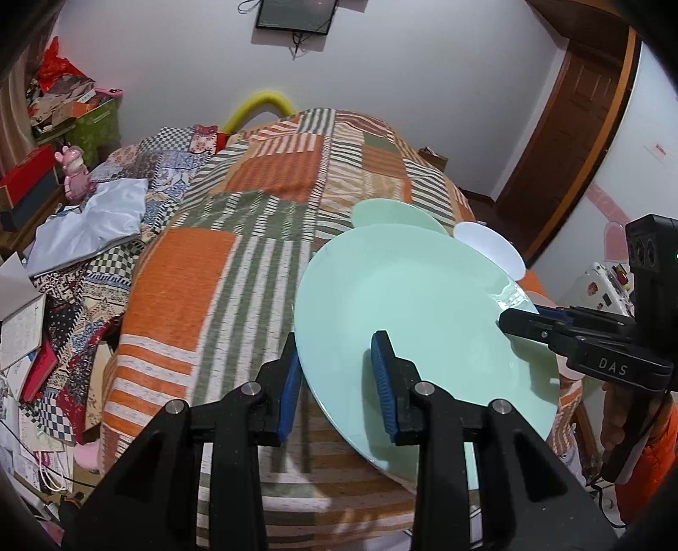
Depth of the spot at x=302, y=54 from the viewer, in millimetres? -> 1052 mm
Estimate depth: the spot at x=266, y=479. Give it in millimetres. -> 140 mm
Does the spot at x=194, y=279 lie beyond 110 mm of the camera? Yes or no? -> yes
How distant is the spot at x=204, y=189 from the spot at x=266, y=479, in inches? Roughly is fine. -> 20 in
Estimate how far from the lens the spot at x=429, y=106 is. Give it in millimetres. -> 1427 mm
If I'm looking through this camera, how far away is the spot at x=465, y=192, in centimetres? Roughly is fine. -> 206 cm
